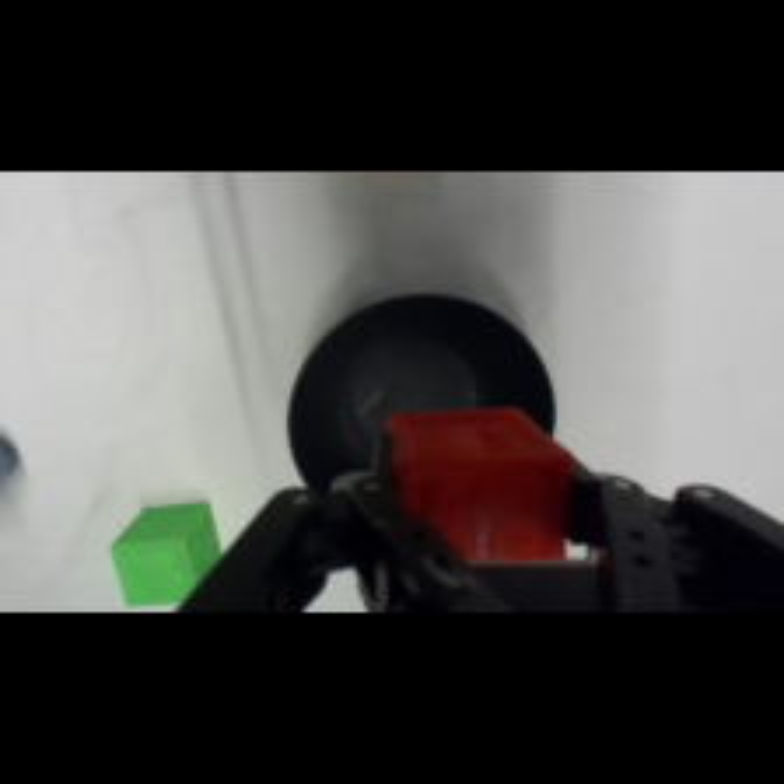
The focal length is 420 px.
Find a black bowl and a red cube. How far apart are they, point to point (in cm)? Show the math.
Black bowl: at (421, 376), depth ≈ 32.1 cm
Red cube: at (477, 481), depth ≈ 12.4 cm
Gap in the image plane ≈ 4.1 cm
Depth gap = 32.1 - 12.4 = 19.7 cm
Straight-line distance = √(gap in the image plane² + depth gap²) = √(4.1² + 19.7²) = 20.1 cm
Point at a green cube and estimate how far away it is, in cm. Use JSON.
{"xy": [166, 551], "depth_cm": 31.4}
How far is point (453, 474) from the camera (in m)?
0.12
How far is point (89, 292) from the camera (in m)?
0.31
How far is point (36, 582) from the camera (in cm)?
37.5
